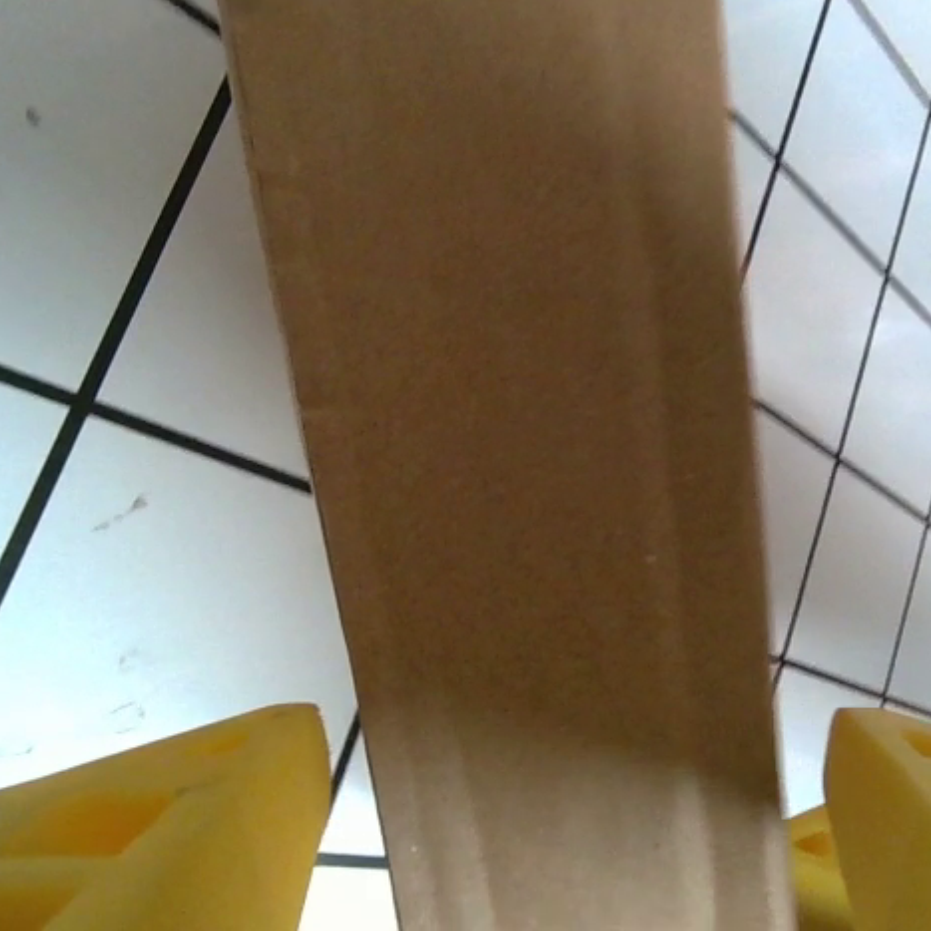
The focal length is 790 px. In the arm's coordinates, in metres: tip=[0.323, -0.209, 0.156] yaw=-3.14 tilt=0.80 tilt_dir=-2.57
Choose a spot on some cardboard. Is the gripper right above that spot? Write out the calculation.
Cardboard: at (485, 152)
Spot straight below the gripper: (576, 744)
Gap right in the picture ≈ -0.018 m
Gap up in the picture ≈ 0.064 m
Picture right, in the arm's axes = (cos(yaw), sin(yaw)) = (cos(-3.14), sin(-3.14)) = (-1.000, -0.002)
Picture up, in the arm's axes = (-sin(yaw), cos(yaw)) = (0.002, -1.000)
Move = gap right * picture right + gap up * picture up = -0.018 * (-1.000, -0.002) + 0.064 * (0.002, -1.000) = (0.018, -0.064) m
Goal = tip + move = (0.323, -0.209) + (0.018, -0.064) = (0.341, -0.273) m
Length of the move = sqrt(0.018^2 + (-0.064)^2) = 0.066 m
Lined up (within 0.02 m)? 0.066 >= 0.02, so no
